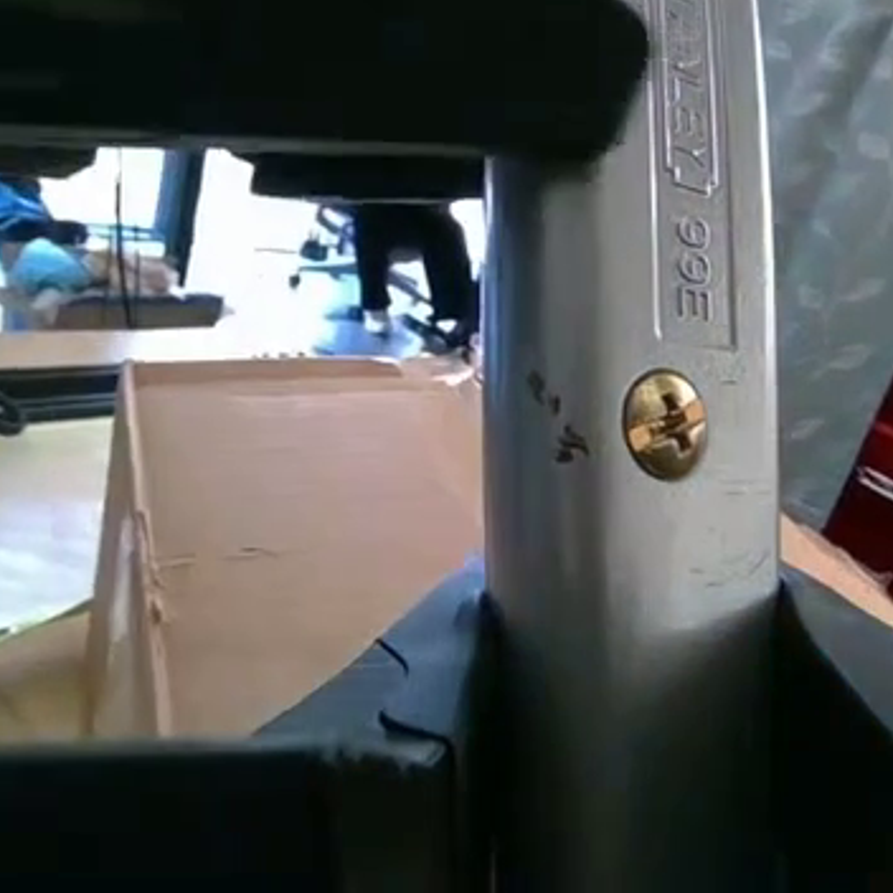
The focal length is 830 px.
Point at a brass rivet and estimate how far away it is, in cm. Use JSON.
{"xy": [665, 419], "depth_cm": 8.2}
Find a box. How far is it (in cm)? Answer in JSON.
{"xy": [295, 488], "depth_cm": 29.1}
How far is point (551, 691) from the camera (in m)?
0.079
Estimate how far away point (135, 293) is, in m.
2.129
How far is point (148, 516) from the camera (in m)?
0.258
